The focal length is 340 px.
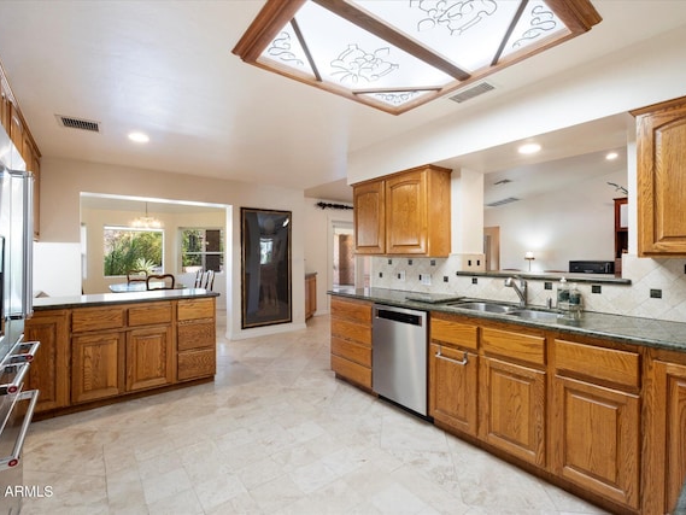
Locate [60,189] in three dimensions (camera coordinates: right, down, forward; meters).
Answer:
(-3.11, -0.74, 3.87)

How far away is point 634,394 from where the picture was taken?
153 cm

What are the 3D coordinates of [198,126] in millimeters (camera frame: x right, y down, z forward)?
(-1234, -1123, 2965)

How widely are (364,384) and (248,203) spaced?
332 centimetres

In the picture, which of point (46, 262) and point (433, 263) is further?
point (46, 262)

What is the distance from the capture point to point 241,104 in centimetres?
255

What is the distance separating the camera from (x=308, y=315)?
21.7ft

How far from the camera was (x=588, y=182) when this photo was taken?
6.89m

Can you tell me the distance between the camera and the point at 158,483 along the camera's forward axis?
1.94 meters

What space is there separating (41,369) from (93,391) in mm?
399

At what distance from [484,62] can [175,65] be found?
1816 millimetres

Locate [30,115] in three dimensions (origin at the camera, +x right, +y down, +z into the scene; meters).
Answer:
(-2.41, -1.10, 2.72)

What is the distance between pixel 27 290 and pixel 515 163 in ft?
10.7

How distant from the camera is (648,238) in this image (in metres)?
1.74

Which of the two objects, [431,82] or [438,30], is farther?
[431,82]

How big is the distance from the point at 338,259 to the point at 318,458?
660cm

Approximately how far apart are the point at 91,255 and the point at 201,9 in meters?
7.47

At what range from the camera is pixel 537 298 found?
247 centimetres

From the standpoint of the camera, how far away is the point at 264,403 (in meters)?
2.97

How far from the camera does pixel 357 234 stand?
3.66 m

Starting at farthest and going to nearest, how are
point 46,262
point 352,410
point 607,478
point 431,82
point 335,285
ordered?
point 335,285, point 46,262, point 352,410, point 431,82, point 607,478

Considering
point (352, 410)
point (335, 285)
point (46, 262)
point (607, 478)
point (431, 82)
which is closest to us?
point (607, 478)
